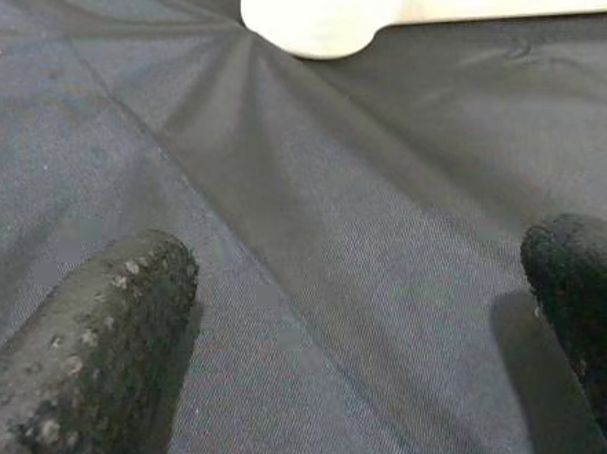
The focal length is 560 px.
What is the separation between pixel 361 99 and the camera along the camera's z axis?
164 millimetres

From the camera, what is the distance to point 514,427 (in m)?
0.104

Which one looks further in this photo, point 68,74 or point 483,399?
point 68,74

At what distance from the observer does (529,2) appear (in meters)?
0.202

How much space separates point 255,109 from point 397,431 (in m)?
0.092

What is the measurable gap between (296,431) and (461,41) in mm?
148

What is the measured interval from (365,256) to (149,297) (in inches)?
2.24

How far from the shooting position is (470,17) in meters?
0.200

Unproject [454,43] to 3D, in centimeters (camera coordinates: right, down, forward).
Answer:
(5.3, -6.4, 19.0)

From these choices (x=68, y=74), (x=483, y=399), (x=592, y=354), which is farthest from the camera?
(x=68, y=74)

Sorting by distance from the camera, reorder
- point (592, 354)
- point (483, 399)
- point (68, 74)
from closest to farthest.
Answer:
point (592, 354) < point (483, 399) < point (68, 74)

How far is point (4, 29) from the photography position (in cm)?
16.0

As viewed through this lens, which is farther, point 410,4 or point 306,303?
point 410,4

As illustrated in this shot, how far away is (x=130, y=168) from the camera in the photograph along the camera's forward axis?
0.133 m

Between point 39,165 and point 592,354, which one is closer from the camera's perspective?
point 592,354

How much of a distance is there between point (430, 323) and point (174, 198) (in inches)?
2.50

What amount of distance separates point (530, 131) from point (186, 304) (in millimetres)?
117

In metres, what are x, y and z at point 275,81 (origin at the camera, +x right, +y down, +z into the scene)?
(-0.008, -0.042, 0.162)

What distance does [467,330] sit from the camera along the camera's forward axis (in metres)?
0.116

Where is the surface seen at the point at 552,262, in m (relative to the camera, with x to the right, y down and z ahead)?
(0.041, 0.006, 0.089)

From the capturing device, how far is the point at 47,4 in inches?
6.74

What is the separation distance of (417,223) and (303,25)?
8.2 cm

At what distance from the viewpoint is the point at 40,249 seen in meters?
0.117
